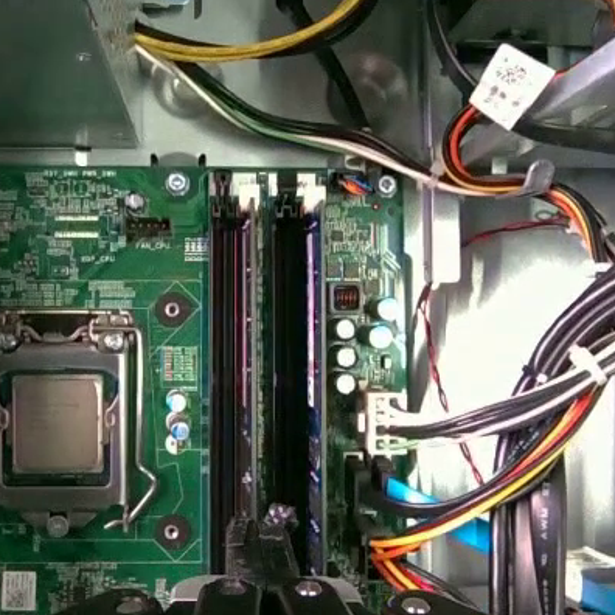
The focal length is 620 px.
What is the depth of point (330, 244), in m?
0.21
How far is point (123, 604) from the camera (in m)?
0.10
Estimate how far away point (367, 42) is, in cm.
22.7
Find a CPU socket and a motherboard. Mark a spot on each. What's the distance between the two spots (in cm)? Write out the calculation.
CPU socket: at (59, 429), depth ≈ 20.2 cm
Motherboard: at (83, 252), depth ≈ 21.1 cm
Offset in the image plane ≈ 5.9 cm
Depth offset = 21.1 - 20.2 = 0.9 cm
Total distance = √(offset in the image plane² + depth offset²) = √(5.9² + 0.9²) = 6.0 cm
